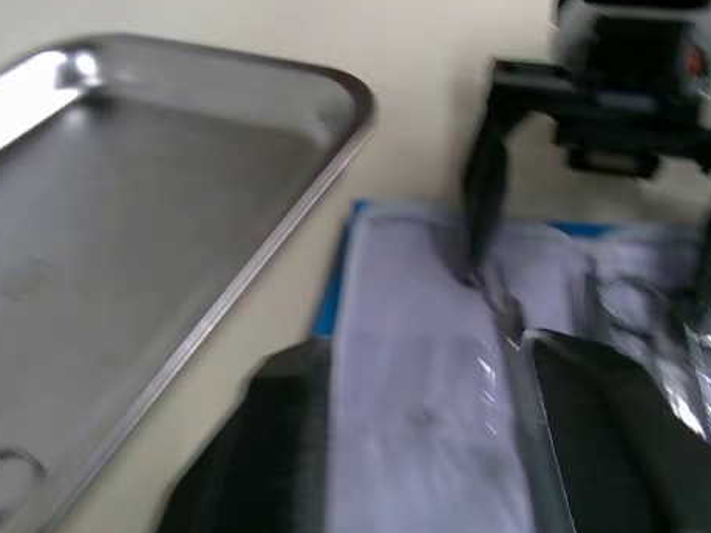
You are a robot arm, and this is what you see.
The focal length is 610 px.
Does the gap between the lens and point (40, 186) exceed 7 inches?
Yep.
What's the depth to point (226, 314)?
8.6 inches.
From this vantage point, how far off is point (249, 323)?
8.4 inches.
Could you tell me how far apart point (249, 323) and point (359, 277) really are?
1.7 inches.
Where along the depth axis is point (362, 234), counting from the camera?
9.3 inches.
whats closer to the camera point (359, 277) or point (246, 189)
Point (359, 277).
